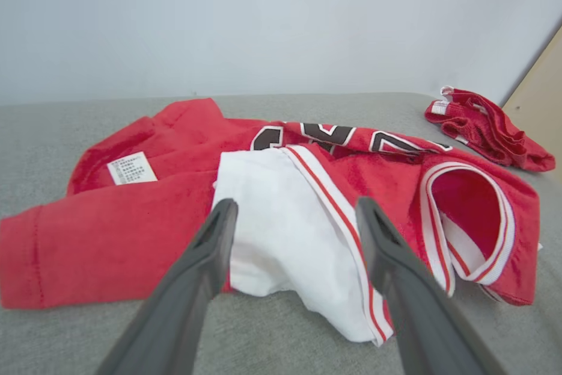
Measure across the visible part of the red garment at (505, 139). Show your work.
Real span ≈ 20.1 cm
Edges: (438, 100), (554, 167)
Apparent span = √((554 − 438)² + (167 − 100)²) = 134 px
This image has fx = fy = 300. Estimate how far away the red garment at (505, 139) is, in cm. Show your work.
Distance = focal length × real span ÷ apparent span = 300 × 20.1 ÷ 134 = 45.0 cm
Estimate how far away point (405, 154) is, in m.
0.237
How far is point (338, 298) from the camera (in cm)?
16.9
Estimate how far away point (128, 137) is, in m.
0.227
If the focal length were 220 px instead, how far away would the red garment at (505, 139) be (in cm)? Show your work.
Distance = focal length × real span ÷ apparent span = 220 × 20.1 ÷ 134 = 33.0 cm
